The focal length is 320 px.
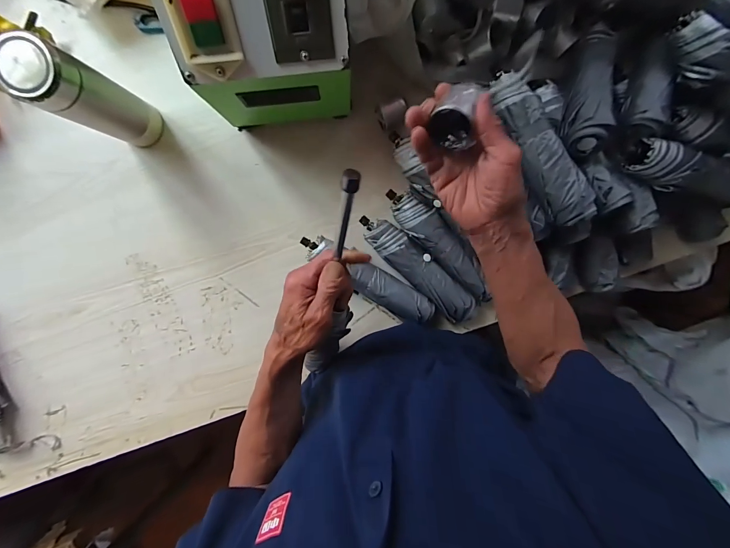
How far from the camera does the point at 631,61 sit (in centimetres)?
46.0

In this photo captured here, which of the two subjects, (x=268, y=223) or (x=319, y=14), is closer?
(x=319, y=14)

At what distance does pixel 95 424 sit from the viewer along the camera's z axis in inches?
21.90

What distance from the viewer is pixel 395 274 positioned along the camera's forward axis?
1.724ft

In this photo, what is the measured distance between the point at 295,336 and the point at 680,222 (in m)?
0.59

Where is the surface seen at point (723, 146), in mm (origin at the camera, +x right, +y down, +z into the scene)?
(469, -166, 426)

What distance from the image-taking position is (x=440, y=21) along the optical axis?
423mm

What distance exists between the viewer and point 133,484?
45.55 inches

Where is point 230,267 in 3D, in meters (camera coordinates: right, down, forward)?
(-0.218, -0.010, 0.527)

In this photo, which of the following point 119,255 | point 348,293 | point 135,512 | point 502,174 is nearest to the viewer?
point 502,174

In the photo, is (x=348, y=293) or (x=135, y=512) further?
(x=135, y=512)

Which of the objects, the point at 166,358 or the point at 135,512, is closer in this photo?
the point at 166,358

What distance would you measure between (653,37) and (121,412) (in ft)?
3.19

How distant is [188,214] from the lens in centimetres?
51.2

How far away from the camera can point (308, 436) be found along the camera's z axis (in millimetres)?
356

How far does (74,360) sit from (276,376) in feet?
1.46

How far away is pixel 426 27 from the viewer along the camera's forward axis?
1.382ft

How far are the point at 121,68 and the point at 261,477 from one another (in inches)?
24.21

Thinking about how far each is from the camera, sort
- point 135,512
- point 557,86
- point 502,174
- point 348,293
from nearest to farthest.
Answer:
point 502,174 → point 348,293 → point 557,86 → point 135,512

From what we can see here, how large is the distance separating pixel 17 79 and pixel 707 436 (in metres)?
1.31

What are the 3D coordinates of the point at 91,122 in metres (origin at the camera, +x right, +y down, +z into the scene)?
(-0.324, -0.179, 0.384)

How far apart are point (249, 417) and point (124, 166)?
42.0 centimetres

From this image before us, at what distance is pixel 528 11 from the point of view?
41.0 centimetres
